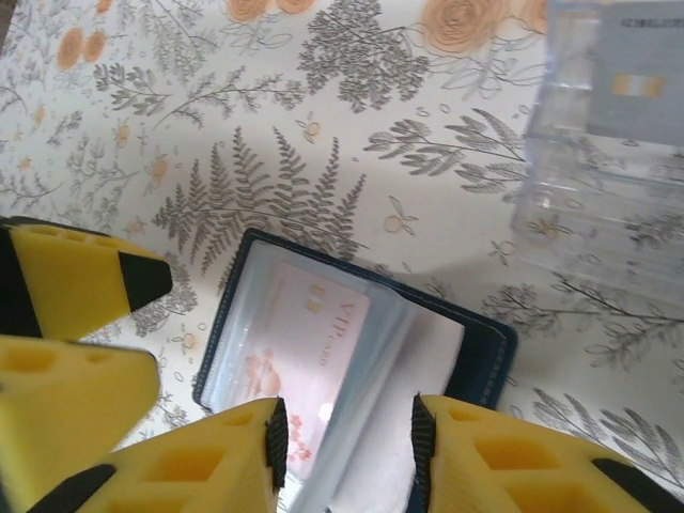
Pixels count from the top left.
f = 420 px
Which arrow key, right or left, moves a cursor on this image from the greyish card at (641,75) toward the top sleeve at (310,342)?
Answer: left
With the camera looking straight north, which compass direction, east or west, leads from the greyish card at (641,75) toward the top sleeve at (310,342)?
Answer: west
